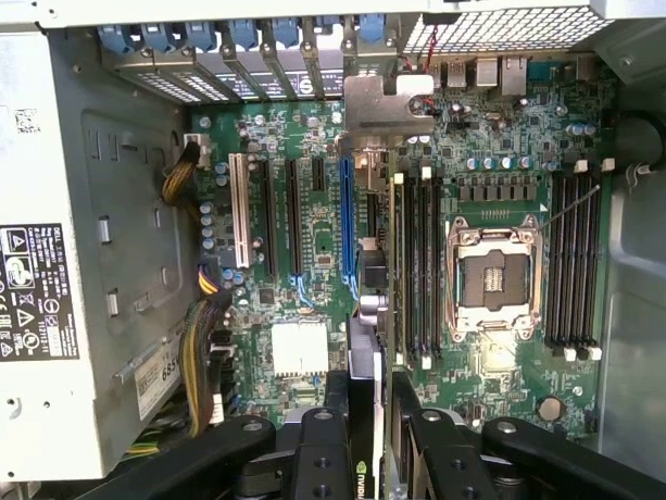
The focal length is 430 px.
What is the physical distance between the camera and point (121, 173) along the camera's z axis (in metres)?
0.23

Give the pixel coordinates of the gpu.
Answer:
[366,313]

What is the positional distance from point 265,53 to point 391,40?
0.206ft

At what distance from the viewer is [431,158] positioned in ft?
1.07

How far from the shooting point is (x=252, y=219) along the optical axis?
33.2 centimetres

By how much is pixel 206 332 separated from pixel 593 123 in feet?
1.03

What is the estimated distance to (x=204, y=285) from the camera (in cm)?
30.9

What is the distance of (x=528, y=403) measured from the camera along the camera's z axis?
0.36 meters

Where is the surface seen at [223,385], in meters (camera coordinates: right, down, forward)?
(-0.089, 0.110, 0.349)

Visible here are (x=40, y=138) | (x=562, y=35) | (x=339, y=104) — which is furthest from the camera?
(x=339, y=104)

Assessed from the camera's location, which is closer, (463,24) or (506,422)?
(506,422)

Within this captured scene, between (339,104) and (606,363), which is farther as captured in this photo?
(606,363)

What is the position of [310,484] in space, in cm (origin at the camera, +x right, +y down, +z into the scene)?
(-0.4, 4.5, 8.1)

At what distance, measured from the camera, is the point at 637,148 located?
0.30 meters

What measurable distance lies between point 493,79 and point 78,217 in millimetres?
266

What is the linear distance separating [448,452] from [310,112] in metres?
0.28

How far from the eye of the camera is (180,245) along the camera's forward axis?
0.31 metres

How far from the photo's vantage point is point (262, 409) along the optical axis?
36.1 cm
